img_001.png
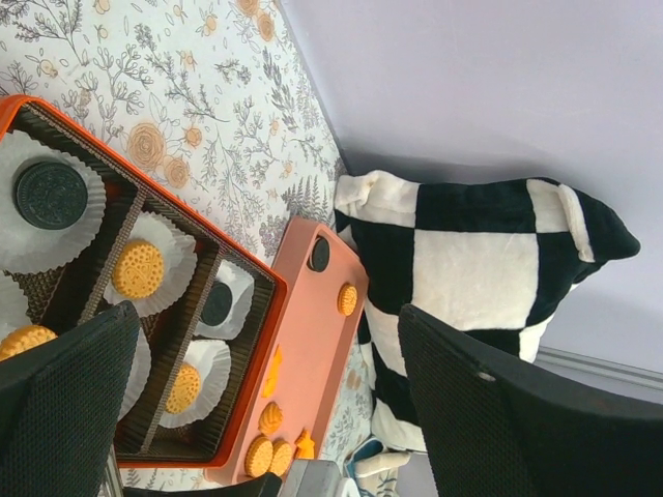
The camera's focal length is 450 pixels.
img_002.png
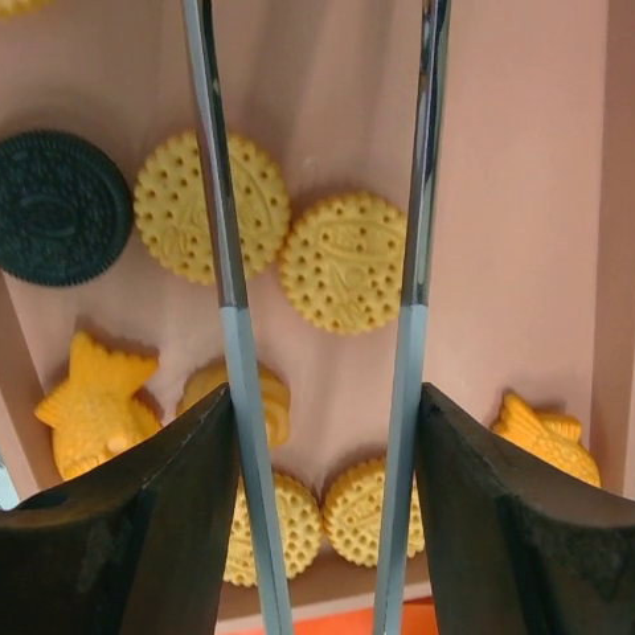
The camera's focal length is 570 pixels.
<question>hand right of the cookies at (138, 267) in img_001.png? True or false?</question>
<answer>True.</answer>
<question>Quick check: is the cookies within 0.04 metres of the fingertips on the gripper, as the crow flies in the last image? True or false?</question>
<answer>False.</answer>
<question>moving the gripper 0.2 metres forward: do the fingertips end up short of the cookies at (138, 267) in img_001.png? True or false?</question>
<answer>False.</answer>
